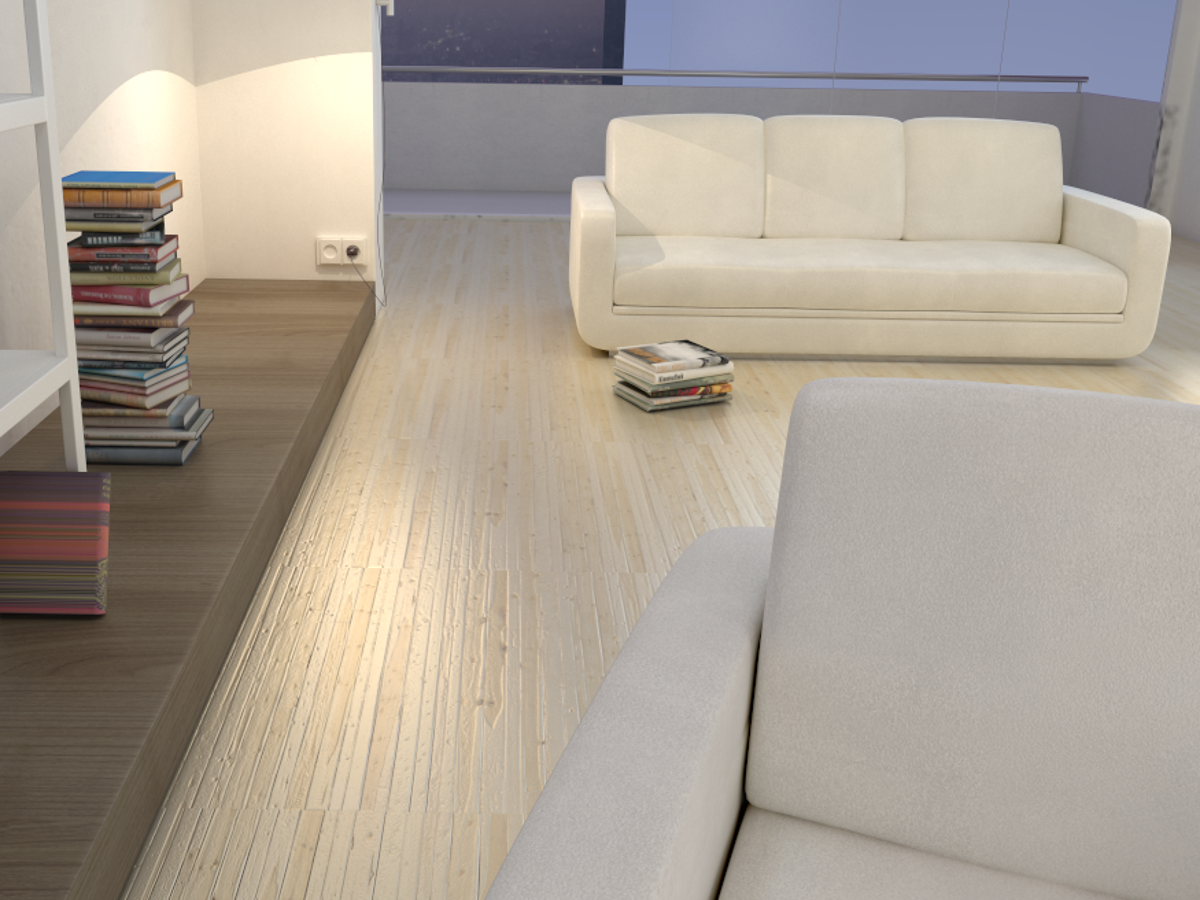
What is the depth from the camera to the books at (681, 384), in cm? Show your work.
Edges: (614, 374), (733, 379)
True size across the line of sight ≈ 40.3 cm
Size in pixels = √((733 − 614)² + (379 − 374)²) = 119 px
Focal length ≈ 1220 px
Distance from the camera = focal length × true size ÷ size in pixels = 1220 × 40.3 ÷ 119 = 413.2 cm
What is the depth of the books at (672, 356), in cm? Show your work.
Edges: (617, 353), (728, 362)
True size across the line of sight ≈ 37.4 cm
Size in pixels = √((728 − 617)² + (362 − 353)²) = 111 px
Distance from the camera = focal length × true size ÷ size in pixels = 1220 × 37.4 ÷ 111 = 411.1 cm
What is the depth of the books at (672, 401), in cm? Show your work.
Edges: (613, 391), (729, 400)
True size across the line of sight ≈ 39.5 cm
Size in pixels = √((729 − 613)² + (400 − 391)²) = 116 px
Distance from the camera = focal length × true size ÷ size in pixels = 1220 × 39.5 ÷ 116 = 415.4 cm
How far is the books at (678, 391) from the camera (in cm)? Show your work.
Edges: (644, 394), (732, 387)
True size across the line of sight ≈ 29.8 cm
Size in pixels = √((732 − 644)² + (394 − 387)²) = 88 px
Distance from the camera = focal length × true size ÷ size in pixels = 1220 × 29.8 ÷ 88 = 413.1 cm
